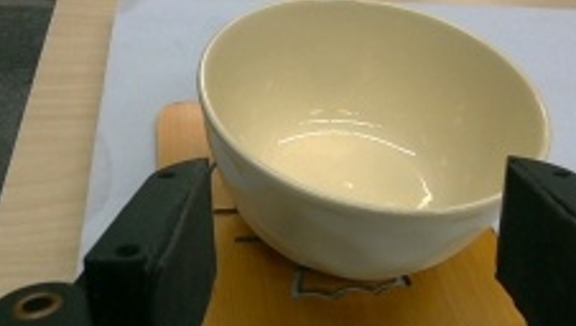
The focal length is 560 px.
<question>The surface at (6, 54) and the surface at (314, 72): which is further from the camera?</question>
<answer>the surface at (6, 54)</answer>
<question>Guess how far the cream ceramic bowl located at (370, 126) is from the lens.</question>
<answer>around 24.8 centimetres</answer>
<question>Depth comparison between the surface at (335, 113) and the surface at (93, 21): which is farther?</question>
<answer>the surface at (93, 21)</answer>
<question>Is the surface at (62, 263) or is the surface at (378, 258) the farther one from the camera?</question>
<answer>the surface at (62, 263)</answer>
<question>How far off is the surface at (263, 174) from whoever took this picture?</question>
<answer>around 15.5 centimetres</answer>
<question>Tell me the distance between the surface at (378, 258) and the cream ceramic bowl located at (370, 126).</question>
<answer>around 9.3 centimetres</answer>
